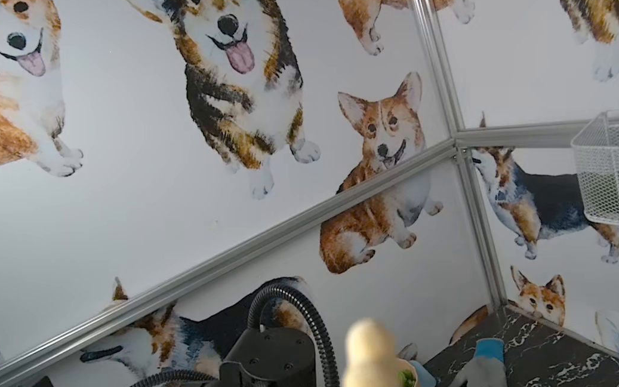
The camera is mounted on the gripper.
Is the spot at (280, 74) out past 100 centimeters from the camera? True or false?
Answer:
False
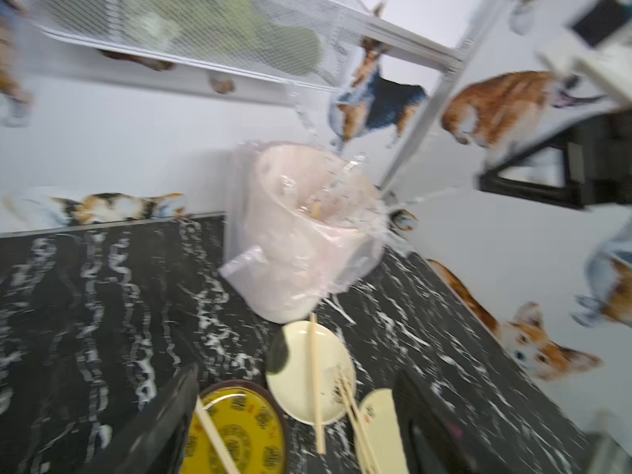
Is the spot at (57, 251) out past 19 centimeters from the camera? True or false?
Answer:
True
